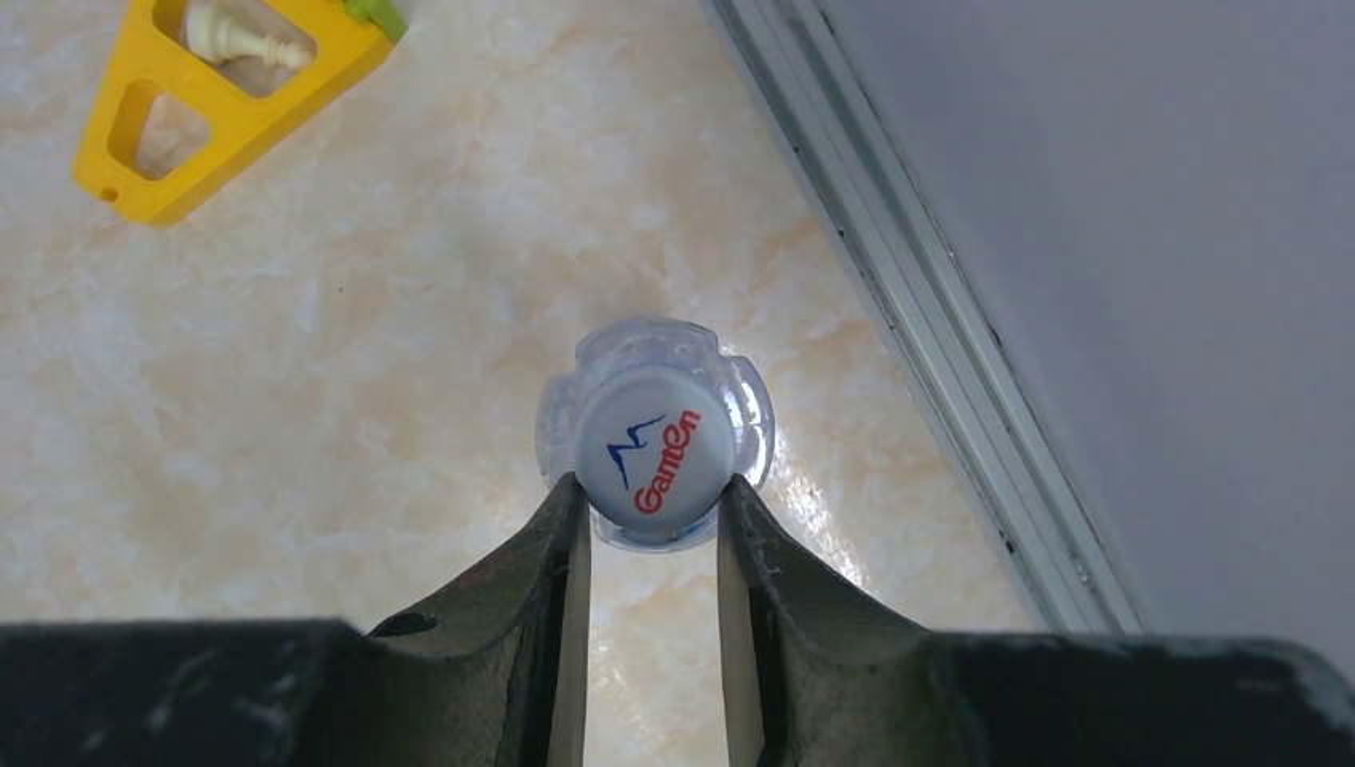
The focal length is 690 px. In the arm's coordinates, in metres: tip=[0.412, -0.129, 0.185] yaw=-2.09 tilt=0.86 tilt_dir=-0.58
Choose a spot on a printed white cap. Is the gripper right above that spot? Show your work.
Printed white cap: pixel (657, 445)
Spot straight below the gripper: (659, 483)
Gap right in the image ≈ -0.001 m
Gap up in the image ≈ 0.010 m
Image right, in the arm's axes = (cos(yaw), sin(yaw)) = (cos(-2.09), sin(-2.09)) = (-0.496, -0.868)
Image up, in the arm's axes = (-sin(yaw), cos(yaw)) = (0.868, -0.496)
Move = gap right × image right + gap up × image up = -0.001 × (-0.496, -0.868) + 0.010 × (0.868, -0.496) = (0.009, -0.004) m
Goal = tip + move = (0.412, -0.129) + (0.009, -0.004) = (0.421, -0.133) m
Distance to move = √(0.009² + (-0.004)²) = 0.010 m
Lined up (within 0.02 m)? 0.010 < 0.02, so yes
